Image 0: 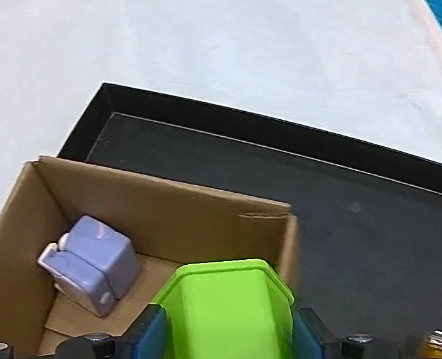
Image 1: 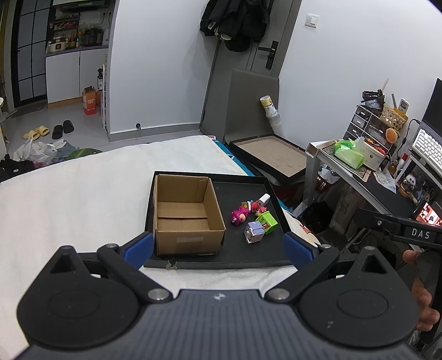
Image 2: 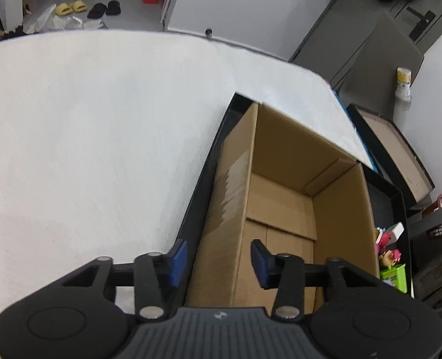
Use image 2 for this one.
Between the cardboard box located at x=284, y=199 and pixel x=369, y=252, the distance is 0.128 meters.
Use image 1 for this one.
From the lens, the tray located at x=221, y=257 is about 0.495 meters away.
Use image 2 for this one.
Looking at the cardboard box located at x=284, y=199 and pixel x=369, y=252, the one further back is the cardboard box located at x=284, y=199.
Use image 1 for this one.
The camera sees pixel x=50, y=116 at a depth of 1.717 meters.
